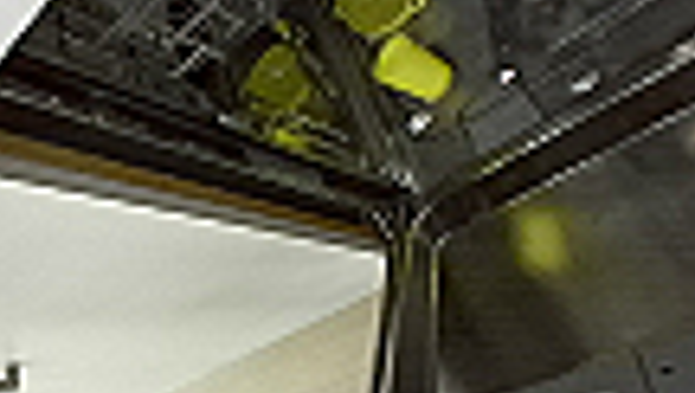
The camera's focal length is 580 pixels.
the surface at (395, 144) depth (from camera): 35.0 inches
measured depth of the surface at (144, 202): 19.6 inches
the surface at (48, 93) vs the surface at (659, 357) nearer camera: The surface at (659, 357)
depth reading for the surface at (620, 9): 32.0 inches
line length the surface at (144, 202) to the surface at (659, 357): 15.7 inches
